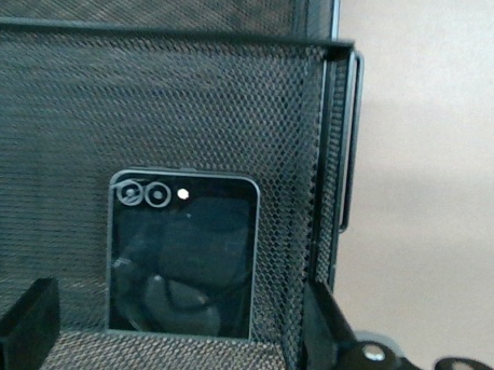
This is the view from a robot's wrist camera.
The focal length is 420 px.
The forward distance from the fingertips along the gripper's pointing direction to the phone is 4 centimetres.
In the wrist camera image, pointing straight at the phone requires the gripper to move up.
